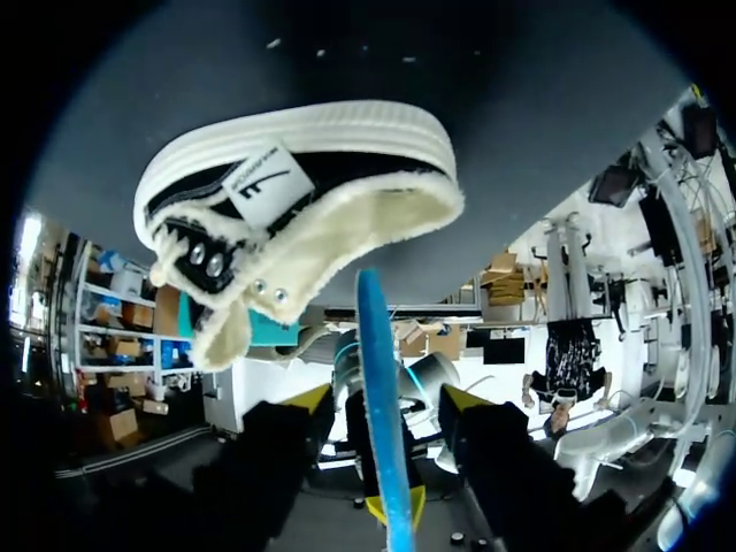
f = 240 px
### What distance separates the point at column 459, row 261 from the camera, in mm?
The depth is 344 mm.

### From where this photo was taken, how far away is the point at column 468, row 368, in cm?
327.1 cm, roughly.

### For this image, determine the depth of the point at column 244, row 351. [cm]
14.8 cm, roughly.

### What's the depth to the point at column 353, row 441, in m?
Somewhere near 0.214 m.

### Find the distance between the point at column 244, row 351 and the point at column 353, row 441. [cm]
It comes to 14.6 cm.

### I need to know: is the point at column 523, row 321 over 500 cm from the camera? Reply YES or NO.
NO

